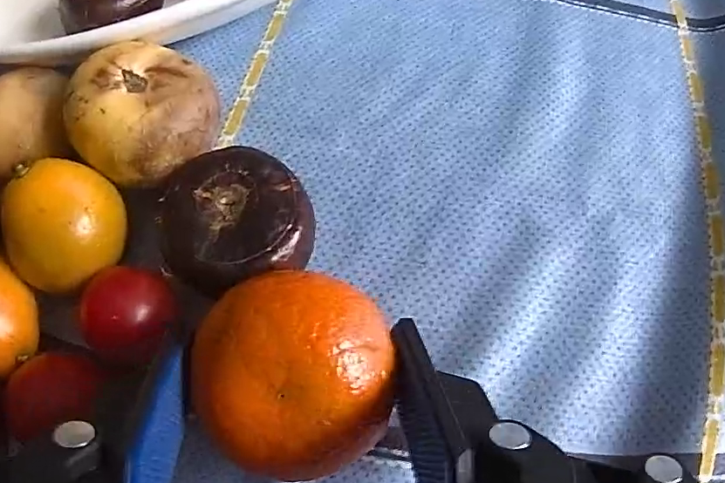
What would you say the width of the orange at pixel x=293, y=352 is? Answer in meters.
0.041 m
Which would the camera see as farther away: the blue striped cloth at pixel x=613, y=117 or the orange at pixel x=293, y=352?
the blue striped cloth
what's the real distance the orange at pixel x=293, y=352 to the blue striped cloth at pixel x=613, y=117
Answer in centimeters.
12.8 cm
